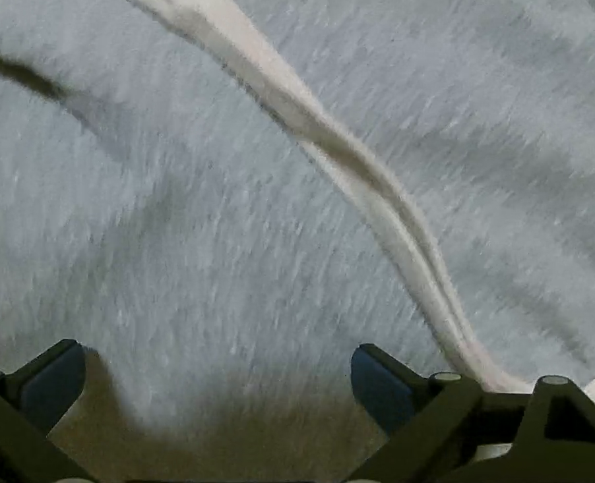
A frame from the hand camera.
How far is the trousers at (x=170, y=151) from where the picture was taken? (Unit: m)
roughly 0.158m

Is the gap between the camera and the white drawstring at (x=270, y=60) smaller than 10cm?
no

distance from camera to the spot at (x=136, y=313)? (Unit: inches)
roughly 6.1in

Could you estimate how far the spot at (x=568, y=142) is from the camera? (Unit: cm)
roughly 19.4cm

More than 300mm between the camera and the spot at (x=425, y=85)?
no

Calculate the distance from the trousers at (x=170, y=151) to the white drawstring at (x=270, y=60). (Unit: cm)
roughly 5.6cm

